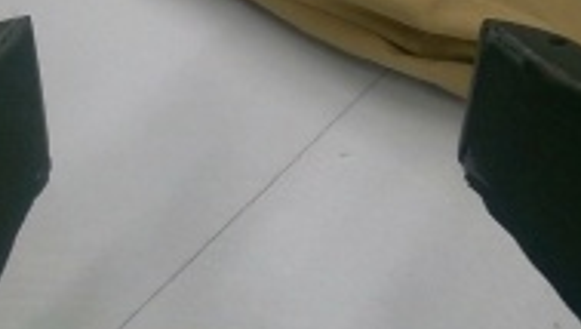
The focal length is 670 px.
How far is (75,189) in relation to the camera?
0.157 metres

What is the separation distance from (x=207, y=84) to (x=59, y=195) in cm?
5.0

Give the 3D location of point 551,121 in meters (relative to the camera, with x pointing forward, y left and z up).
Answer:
(0.095, -0.035, 0.006)

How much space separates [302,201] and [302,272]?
0.061 feet

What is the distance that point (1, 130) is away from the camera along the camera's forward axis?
0.092m

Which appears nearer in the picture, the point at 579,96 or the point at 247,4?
the point at 579,96

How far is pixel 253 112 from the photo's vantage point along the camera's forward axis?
18.1 cm

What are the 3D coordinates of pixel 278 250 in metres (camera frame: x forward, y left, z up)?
(0.166, 0.004, -0.021)

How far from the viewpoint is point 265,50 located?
19.1cm

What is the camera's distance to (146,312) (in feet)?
0.493

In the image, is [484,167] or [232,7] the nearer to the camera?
[484,167]

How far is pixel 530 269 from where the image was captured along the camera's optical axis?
7.28 inches

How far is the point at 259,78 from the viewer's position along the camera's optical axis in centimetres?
18.6

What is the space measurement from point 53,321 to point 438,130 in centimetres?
11.6

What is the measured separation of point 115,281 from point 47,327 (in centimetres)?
1.8

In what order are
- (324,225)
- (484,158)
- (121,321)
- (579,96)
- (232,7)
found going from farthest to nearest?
(232,7), (324,225), (121,321), (484,158), (579,96)

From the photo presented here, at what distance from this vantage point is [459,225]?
184 millimetres

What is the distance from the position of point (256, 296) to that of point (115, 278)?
0.033 meters

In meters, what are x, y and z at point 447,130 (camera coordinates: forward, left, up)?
(0.197, -0.044, 0.010)

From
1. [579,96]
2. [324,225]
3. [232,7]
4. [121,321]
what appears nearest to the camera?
[579,96]

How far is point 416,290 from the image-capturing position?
0.172 metres

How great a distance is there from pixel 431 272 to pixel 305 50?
7.0cm

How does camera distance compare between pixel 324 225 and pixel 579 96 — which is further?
pixel 324 225
